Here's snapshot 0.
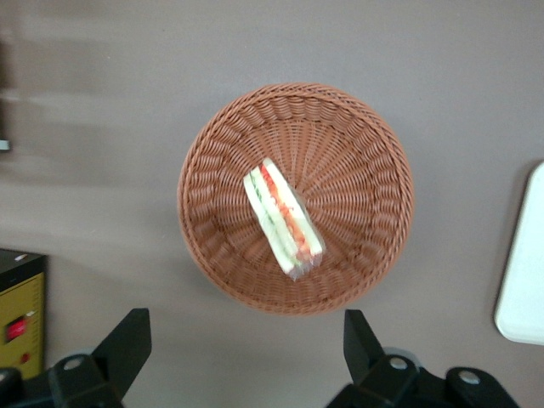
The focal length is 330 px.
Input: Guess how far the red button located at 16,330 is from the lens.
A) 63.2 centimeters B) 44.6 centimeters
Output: B
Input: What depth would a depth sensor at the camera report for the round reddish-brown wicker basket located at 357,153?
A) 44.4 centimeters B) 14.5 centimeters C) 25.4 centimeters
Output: A
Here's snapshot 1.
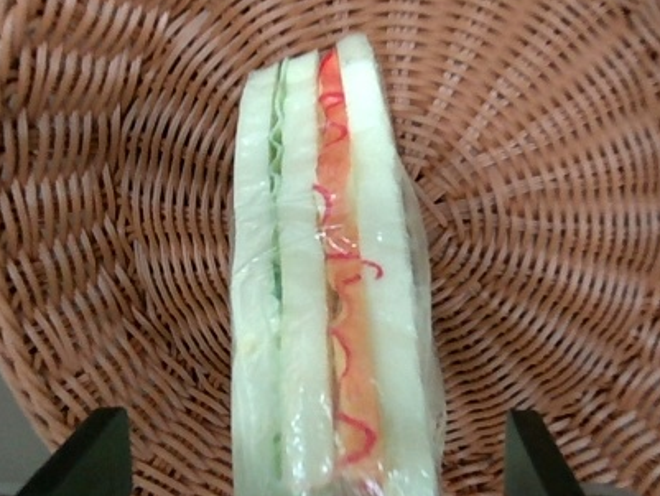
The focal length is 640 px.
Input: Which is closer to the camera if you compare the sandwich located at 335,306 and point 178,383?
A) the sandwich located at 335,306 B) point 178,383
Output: A
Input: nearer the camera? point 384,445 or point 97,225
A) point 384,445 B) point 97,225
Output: A
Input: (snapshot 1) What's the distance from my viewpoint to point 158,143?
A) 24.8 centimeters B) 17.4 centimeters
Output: A
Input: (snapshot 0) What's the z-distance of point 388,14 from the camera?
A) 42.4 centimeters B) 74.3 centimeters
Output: A
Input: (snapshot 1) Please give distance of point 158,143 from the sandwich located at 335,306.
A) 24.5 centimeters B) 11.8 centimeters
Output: B
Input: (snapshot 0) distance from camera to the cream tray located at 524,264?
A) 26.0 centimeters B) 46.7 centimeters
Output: B
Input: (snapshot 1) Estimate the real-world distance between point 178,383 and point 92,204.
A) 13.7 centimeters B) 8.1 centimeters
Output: B
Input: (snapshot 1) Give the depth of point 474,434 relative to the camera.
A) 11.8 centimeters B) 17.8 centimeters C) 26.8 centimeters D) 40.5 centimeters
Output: C
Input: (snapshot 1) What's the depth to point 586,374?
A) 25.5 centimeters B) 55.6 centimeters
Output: A
